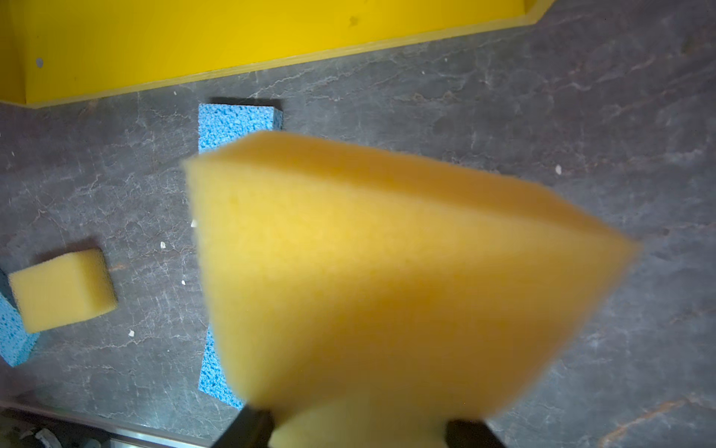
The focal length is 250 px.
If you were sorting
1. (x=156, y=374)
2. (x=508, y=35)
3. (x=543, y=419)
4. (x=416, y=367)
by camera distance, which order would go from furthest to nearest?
(x=156, y=374), (x=543, y=419), (x=508, y=35), (x=416, y=367)

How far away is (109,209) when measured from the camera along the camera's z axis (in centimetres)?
28.2

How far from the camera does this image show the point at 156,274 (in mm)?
277

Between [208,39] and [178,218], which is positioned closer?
[208,39]

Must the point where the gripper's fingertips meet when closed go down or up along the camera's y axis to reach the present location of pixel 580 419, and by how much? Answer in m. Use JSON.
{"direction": "down", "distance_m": 0.099}

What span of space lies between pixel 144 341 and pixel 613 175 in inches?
18.53

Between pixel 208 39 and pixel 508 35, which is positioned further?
pixel 208 39

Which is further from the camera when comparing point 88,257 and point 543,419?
point 88,257

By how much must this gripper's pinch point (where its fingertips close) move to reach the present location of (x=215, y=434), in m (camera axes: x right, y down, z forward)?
(-0.154, 0.177, 0.189)

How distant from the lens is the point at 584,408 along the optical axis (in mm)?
199

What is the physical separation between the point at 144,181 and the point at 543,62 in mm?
374

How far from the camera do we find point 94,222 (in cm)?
28.8

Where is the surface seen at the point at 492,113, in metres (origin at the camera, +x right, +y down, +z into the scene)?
(0.105, -0.074, 0.190)

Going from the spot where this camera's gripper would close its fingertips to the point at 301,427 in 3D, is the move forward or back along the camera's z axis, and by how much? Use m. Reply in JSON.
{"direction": "back", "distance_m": 0.030}

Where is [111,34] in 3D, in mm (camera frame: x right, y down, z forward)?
(-232, -165, 241)

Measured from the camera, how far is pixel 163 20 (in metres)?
0.228

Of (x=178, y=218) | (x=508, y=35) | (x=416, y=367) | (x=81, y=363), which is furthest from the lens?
(x=81, y=363)

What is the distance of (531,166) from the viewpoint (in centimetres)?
18.9

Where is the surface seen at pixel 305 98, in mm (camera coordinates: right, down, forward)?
(-41, -98, 220)

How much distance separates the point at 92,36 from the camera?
9.70 inches

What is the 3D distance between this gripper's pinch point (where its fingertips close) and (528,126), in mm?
196

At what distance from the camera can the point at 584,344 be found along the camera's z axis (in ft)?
0.636

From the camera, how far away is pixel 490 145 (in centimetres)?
19.3

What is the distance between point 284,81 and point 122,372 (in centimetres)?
37.0

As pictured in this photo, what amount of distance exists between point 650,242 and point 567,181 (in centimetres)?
6.8

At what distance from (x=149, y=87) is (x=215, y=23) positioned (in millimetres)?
96

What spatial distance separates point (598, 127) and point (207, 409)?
43.9 cm
